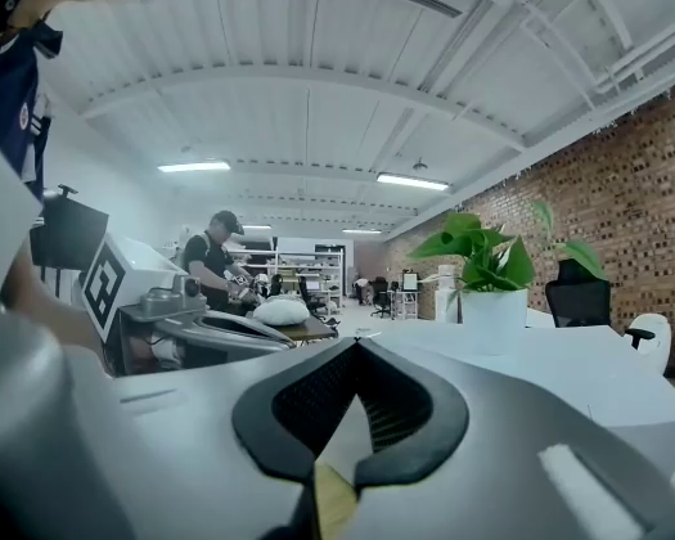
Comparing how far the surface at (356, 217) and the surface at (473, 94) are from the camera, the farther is the surface at (356, 217).
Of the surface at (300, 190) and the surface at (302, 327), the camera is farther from the surface at (300, 190).
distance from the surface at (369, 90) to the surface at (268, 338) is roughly 2.09 m
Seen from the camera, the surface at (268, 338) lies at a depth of 0.15 m.
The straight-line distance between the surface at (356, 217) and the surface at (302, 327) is 3.54 m.
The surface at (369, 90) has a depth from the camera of 1.34 m.
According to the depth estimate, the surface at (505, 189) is 2.04 m from the camera.
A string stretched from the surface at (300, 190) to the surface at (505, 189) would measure 3.68 m.
